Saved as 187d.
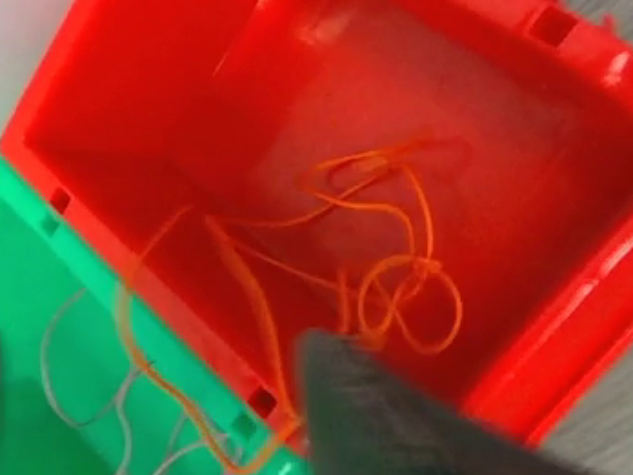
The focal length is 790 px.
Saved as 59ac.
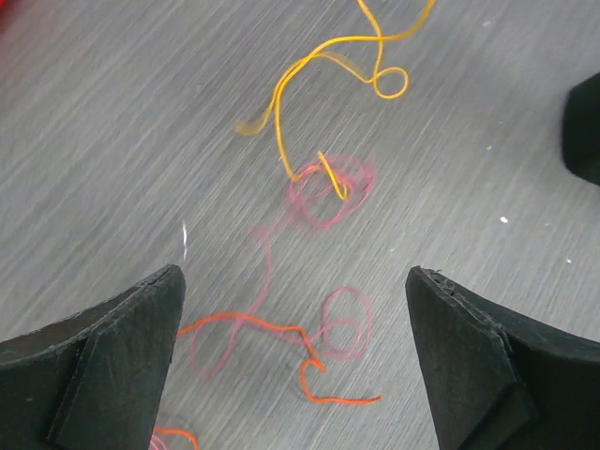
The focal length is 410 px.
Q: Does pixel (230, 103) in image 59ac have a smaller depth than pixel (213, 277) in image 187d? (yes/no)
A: no
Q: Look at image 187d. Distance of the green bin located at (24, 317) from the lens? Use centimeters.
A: 29.6
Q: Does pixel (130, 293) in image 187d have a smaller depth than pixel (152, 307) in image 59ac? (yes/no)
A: no
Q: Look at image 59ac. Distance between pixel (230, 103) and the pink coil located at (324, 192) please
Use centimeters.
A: 9.6
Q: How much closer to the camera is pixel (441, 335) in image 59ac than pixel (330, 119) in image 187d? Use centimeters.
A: 16.5
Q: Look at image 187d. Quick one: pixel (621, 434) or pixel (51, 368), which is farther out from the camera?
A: pixel (51, 368)
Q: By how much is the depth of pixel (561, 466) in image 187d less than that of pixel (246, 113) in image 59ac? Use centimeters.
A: 21.4
